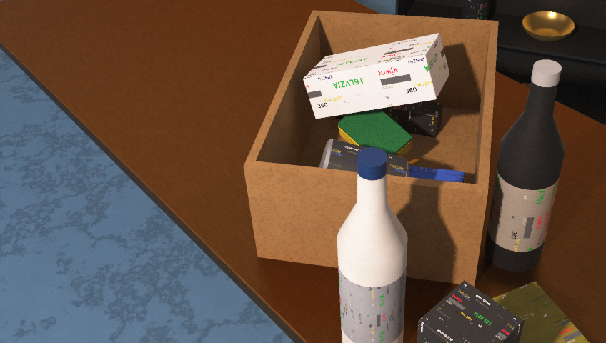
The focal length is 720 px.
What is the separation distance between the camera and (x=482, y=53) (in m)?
1.157

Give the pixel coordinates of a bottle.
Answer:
[527,177]

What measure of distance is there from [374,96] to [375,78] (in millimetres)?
27

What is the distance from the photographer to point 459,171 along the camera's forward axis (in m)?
1.026

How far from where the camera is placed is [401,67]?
3.231ft

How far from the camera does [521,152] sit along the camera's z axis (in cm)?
84.3

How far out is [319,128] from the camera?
122.2cm

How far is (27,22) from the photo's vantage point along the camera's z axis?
1578mm

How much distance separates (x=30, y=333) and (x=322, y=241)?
122.6 cm

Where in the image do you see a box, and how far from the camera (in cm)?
(378,77), 100.4 cm

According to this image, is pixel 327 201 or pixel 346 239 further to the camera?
pixel 327 201

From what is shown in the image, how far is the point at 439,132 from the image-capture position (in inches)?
46.96

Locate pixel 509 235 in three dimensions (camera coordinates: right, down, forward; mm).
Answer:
(266, 83, 925)

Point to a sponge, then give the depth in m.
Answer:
(375,132), 1.060 m

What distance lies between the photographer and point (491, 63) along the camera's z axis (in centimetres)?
103.8

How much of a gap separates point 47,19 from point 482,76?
965 mm

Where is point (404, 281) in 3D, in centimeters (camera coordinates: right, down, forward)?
(11.4, 12.3, 80.0)

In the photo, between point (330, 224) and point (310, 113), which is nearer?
point (330, 224)

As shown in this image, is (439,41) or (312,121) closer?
(439,41)

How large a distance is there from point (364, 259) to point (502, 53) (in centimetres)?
201.7
